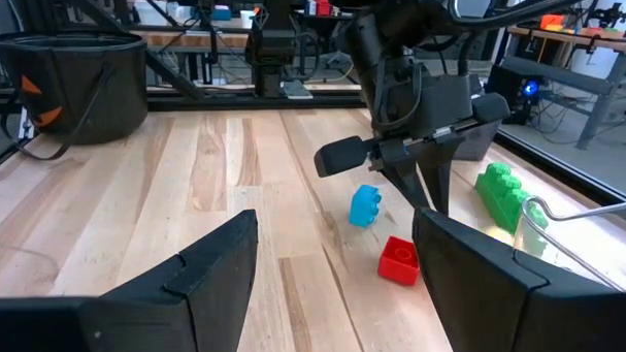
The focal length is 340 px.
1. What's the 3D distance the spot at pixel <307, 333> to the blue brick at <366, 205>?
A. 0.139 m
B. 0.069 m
A. 0.139 m
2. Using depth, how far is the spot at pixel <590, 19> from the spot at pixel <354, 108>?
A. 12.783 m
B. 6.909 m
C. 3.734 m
C. 3.734 m
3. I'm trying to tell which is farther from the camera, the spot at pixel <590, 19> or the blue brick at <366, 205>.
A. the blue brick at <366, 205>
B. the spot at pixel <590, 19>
B. the spot at pixel <590, 19>
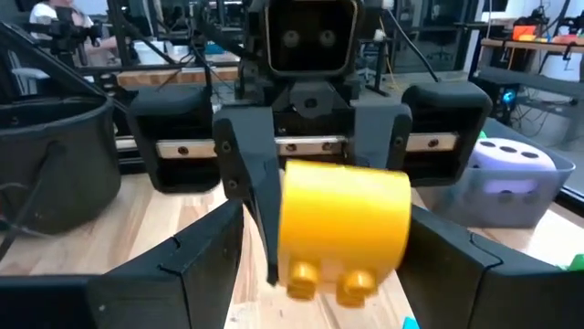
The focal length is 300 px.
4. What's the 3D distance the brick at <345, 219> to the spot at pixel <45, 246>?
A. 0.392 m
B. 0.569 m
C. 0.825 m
A. 0.392 m
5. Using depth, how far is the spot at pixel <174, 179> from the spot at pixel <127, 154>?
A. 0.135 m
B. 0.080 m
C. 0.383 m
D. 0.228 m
C. 0.383 m
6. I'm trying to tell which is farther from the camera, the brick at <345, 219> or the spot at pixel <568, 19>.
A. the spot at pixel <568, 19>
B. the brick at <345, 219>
A. the spot at pixel <568, 19>
